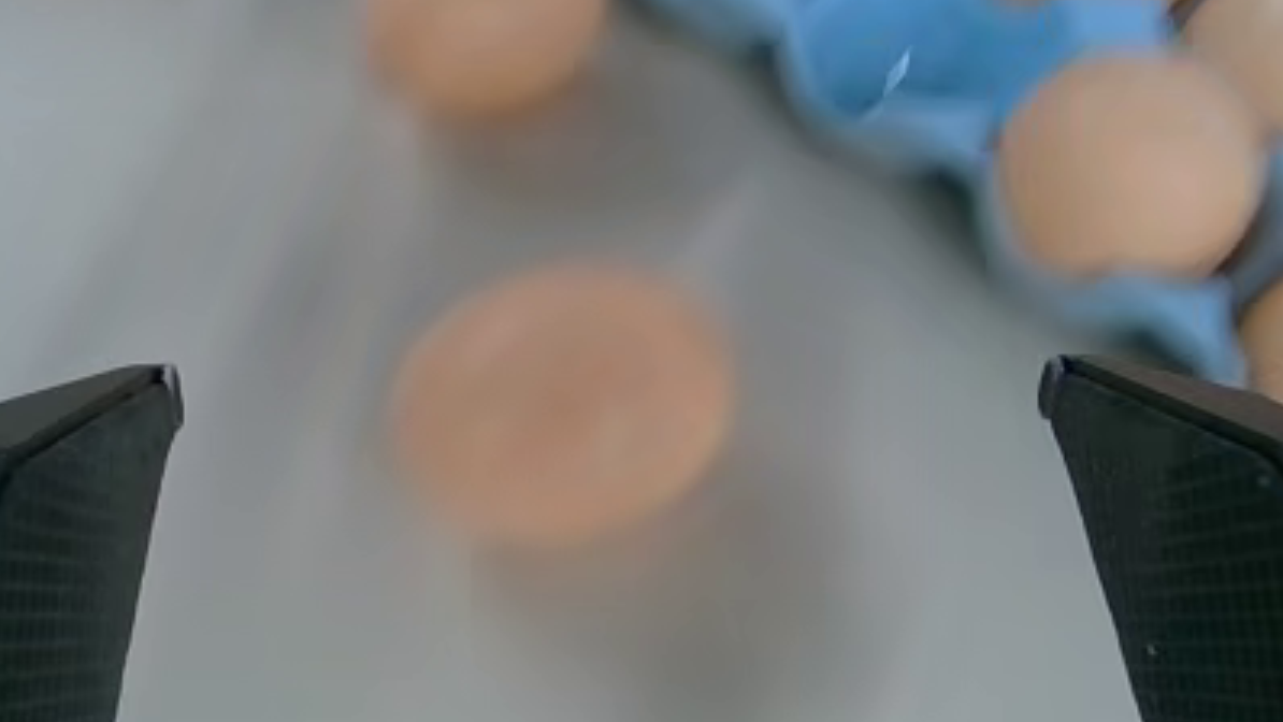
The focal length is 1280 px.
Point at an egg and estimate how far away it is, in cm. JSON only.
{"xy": [1129, 159], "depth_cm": 20.4}
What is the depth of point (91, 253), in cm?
23.6
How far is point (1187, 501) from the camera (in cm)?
8.2
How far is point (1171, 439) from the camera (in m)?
0.085
